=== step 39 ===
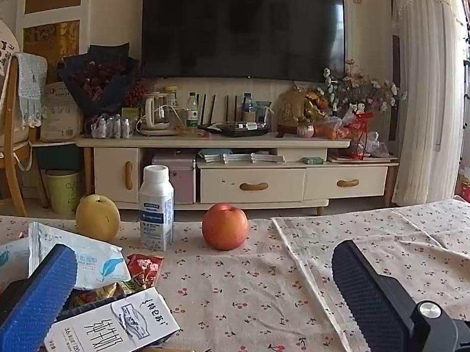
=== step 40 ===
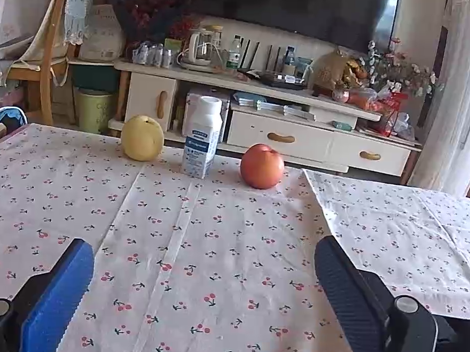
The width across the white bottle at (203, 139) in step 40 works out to 5.6 cm.
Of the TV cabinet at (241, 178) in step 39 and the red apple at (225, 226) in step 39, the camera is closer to the red apple.
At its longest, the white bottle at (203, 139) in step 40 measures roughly 14.2 cm.
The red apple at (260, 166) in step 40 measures 7.7 cm across.
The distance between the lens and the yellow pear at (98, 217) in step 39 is 50.0 cm.
